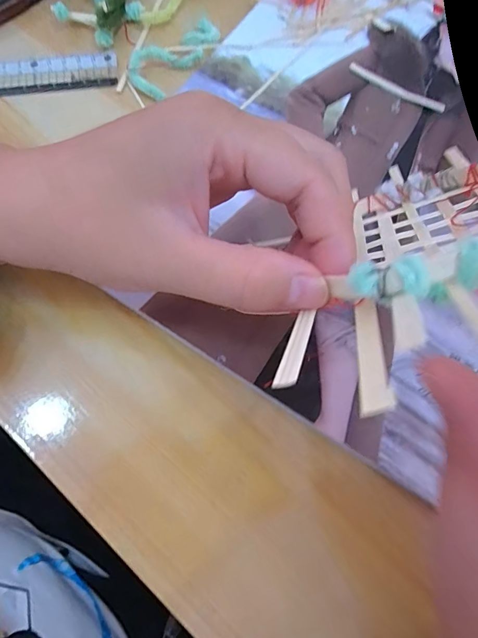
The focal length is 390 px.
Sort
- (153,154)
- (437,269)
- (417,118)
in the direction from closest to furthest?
(153,154) → (437,269) → (417,118)

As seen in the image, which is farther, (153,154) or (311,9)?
(311,9)

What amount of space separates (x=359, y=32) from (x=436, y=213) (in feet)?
0.505

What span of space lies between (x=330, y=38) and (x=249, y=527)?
311mm

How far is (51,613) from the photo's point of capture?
0.744 ft

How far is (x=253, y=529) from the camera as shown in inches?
7.60

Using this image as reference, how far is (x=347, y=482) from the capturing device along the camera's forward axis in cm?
19.4

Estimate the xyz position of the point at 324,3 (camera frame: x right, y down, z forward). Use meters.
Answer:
(0.061, -0.224, 0.279)

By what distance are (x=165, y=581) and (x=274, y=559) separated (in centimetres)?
5.2

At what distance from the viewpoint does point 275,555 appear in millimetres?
189

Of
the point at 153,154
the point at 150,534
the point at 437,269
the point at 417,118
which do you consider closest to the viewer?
the point at 153,154

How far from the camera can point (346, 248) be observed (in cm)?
12.7

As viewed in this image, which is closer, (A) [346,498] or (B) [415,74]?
(A) [346,498]

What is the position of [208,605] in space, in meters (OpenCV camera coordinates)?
(-0.014, 0.132, 0.180)

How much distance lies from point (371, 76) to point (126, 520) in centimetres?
30.7

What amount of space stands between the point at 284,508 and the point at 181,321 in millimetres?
108

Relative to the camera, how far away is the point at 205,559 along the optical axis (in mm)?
187

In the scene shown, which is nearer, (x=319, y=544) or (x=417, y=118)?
(x=319, y=544)

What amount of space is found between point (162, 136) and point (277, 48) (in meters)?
0.199

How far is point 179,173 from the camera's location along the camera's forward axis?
0.123 meters

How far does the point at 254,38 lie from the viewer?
0.882 ft

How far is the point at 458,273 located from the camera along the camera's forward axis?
0.218 meters

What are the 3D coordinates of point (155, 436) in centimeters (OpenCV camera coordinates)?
(-4.3, 6.0, 20.1)
